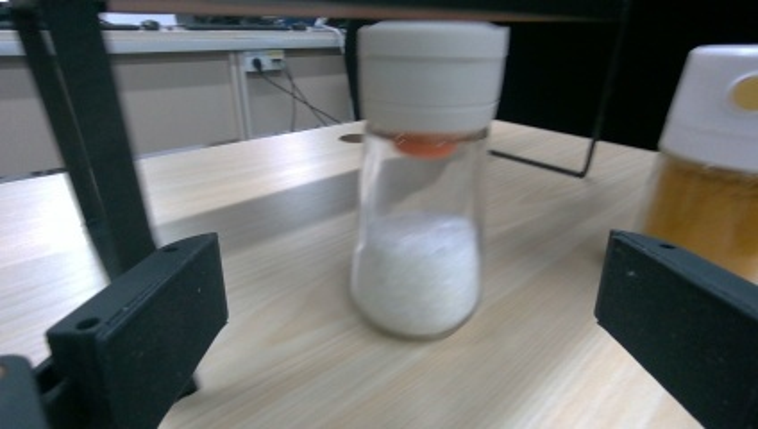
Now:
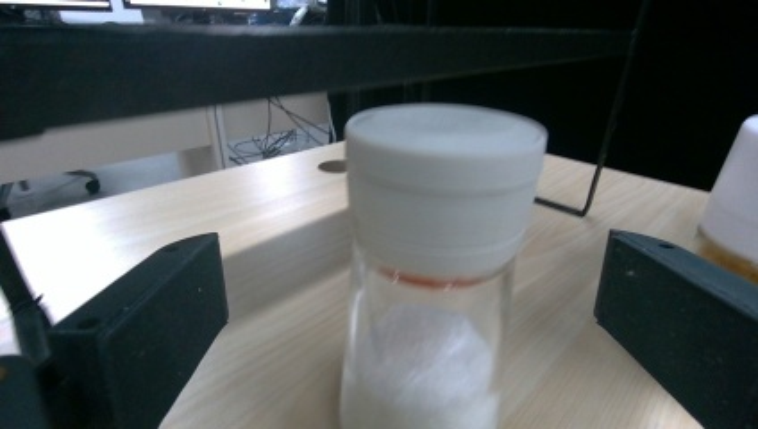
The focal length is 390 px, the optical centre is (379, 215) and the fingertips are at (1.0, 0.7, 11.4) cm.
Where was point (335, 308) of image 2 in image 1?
[349, 233]
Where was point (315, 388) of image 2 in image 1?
[332, 281]
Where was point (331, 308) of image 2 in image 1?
[346, 233]
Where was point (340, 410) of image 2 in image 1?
[352, 286]
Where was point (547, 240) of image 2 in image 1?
[545, 193]
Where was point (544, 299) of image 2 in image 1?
[536, 232]
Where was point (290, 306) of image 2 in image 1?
[310, 231]
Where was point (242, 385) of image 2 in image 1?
[269, 278]
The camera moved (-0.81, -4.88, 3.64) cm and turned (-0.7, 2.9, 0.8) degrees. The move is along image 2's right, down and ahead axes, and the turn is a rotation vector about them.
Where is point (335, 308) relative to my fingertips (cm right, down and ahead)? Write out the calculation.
In image 1: (349, 233)
Lens distortion: small
Without the rotation = (349, 233) rotated by (0.7, -2.9, -0.8) degrees = (329, 229)
Shift in y = 229 - 308 = -79 px
Pixels from centre = 229 - 215 = 14 px
Depth = (focal length * move down - pixels from centre * move ahead) / shift = (390 * (-4.88) - 14 * 3.64) / (-79) = (-1903.2 - 50.96) / (-79) = -1954.16 / (-79) = 24.7 cm
Right of the camera = (x - centre x) * depth / focal length = (335 - 379) * 24.7 / 390 = -2.8 cm
Down from the camera = (y - centre y) * depth / focal length = (308 - 215) * 24.7 / 390 = 5.9 cm
Offset = (right, down, depth) - fingertips = (-2.8, 5.9, 24.7) - (1.0, 0.7, 11.4) = (-3.8, 5.2, 13.3) cm
Between the fingers? no
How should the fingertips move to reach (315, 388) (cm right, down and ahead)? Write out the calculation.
In image 1: (332, 281)
Lens distortion: small
Without the rotation = (332, 281) rotated by (0.7, -2.9, -0.8) degrees = (313, 277)
Shift in y = 277 - 388 = -111 px
Pixels from centre = 277 - 215 = 62 px
Depth = (focal length * move down - pixels from centre * move ahead) / shift = (390 * (-4.88) - 62 * 3.64) / (-111) = (-1903.2 - 225.68) / (-111) = -2128.88 / (-111) = 19.2 cm
Right of the camera = (x - centre x) * depth / focal length = (315 - 379) * 19.2 / 390 = -3.2 cm
Down from the camera = (y - centre y) * depth / focal length = (388 - 215) * 19.2 / 390 = 8.5 cm
Offset = (right, down, depth) - fingertips = (-3.2, 8.5, 19.2) - (1.0, 0.7, 11.4) = (-4.2, 7.8, 7.8) cm
Between the fingers? no
